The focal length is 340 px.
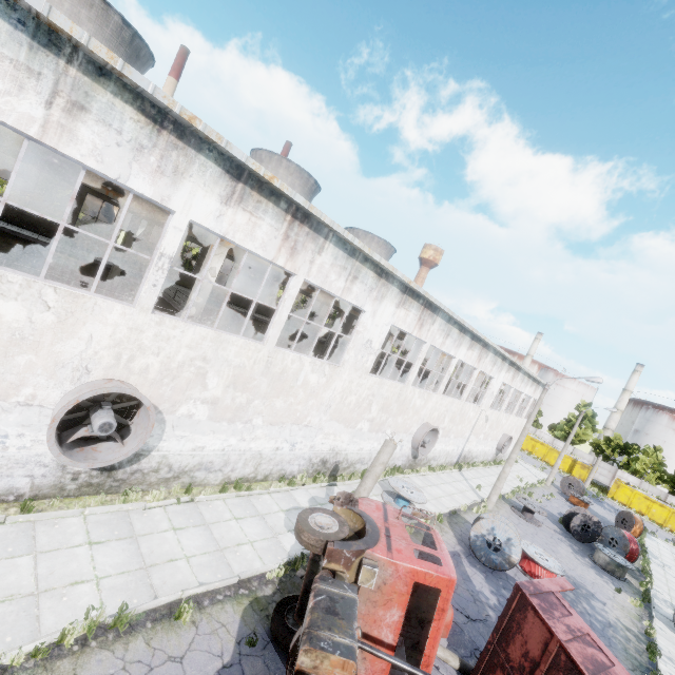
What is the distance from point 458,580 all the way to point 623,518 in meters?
28.5

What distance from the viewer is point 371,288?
1401 centimetres

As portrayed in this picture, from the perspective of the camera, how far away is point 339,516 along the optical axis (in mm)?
8406

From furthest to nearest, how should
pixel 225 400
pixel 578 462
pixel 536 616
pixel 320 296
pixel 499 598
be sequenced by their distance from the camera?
pixel 578 462, pixel 320 296, pixel 499 598, pixel 225 400, pixel 536 616

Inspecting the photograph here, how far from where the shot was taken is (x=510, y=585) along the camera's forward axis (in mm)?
14125

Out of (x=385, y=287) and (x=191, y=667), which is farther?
(x=385, y=287)

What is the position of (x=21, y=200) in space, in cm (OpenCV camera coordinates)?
(-2299, -994, 2456)

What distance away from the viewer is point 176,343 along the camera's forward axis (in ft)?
31.0

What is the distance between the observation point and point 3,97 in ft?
19.6

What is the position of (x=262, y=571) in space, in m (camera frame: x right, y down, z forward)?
(-2.07, 6.41, 9.27)

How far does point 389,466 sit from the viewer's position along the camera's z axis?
20.3 m

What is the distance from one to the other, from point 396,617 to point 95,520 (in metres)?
7.70

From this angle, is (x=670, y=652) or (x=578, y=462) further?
(x=578, y=462)

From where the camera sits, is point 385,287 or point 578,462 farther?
point 578,462

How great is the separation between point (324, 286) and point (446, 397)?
562 inches

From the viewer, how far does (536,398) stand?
126 feet

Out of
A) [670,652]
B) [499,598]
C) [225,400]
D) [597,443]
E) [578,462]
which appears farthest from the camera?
[597,443]

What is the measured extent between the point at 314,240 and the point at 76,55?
6.81 meters

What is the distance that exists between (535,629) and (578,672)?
1092mm

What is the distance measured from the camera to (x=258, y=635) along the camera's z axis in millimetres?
7629

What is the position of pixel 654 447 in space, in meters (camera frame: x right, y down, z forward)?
(47.16, 16.40, 50.22)

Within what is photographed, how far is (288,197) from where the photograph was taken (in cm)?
996

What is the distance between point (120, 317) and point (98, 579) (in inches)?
229
